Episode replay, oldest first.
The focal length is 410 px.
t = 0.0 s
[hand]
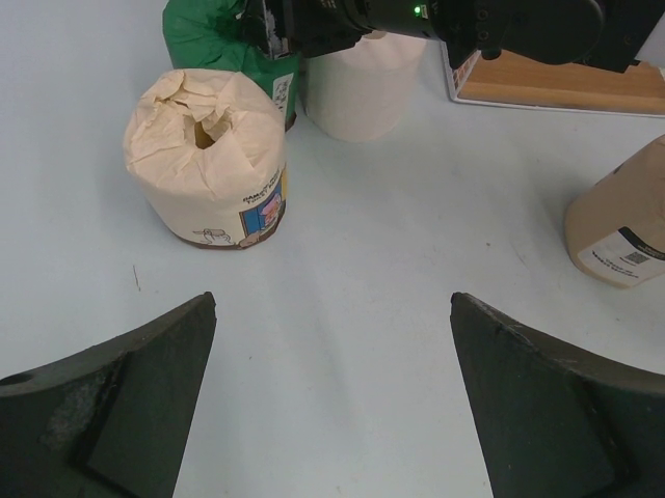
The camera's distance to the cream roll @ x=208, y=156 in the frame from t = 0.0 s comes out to 27.4 cm.
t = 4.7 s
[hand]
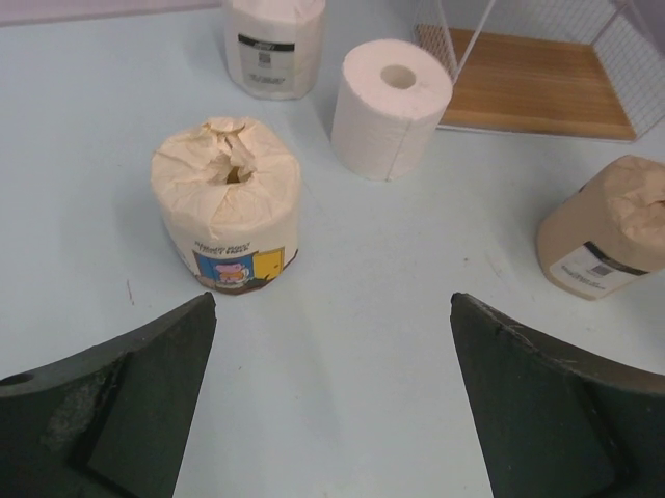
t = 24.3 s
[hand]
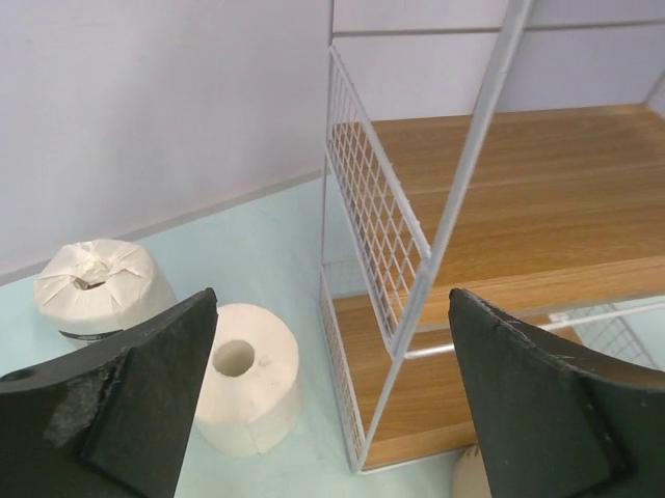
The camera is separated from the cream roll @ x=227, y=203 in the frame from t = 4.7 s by 29.2 cm.
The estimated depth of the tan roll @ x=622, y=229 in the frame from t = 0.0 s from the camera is 35.3 cm.
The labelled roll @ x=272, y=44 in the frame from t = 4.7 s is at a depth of 42.4 cm.
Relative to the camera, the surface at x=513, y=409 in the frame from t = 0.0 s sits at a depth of 9.7 cm.
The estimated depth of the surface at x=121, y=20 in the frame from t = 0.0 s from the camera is 47.0 cm.
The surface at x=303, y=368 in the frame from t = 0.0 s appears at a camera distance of 34.5 cm.
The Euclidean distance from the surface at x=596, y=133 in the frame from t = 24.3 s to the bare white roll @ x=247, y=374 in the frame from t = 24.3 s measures 34.6 cm.
